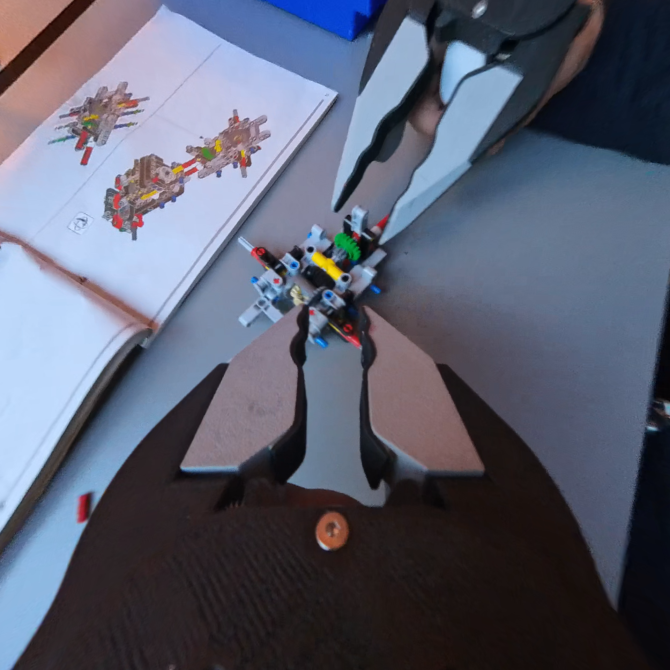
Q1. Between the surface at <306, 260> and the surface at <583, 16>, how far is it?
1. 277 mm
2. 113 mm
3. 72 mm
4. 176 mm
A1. 4

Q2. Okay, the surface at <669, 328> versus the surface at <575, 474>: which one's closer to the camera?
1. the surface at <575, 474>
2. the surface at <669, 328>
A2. 1

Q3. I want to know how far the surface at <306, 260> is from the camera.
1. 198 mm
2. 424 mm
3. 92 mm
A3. 1

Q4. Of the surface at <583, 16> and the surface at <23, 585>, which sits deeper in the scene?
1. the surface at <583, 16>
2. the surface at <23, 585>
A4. 2

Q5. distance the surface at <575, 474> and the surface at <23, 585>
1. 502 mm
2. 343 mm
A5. 2

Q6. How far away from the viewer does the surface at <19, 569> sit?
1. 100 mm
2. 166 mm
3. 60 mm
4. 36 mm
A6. 2

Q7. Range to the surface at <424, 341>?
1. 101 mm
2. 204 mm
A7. 2

